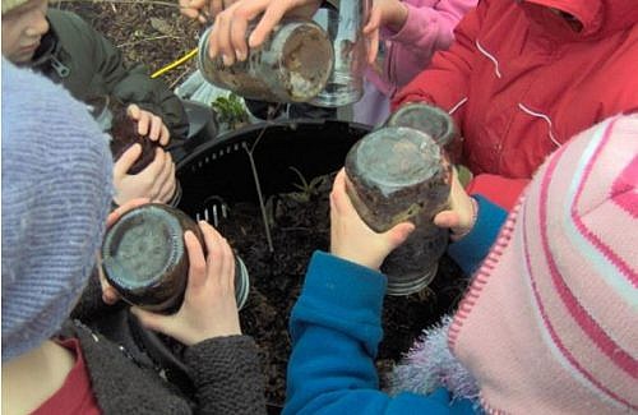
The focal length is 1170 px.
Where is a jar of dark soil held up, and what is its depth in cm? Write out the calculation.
Position in the image: (402, 197)
Opposite edges: (388, 127), (419, 290)
Span in the image = sqrt((419 - 388)**2 + (290 - 127)**2) = 166 px
Real span ~ 15.0 cm
Distance = focal length * real span / span in the image = 1170 * 15.0 / 166 = 105.7 cm
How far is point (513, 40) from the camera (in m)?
1.241
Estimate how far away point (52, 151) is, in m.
0.800
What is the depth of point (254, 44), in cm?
116.2
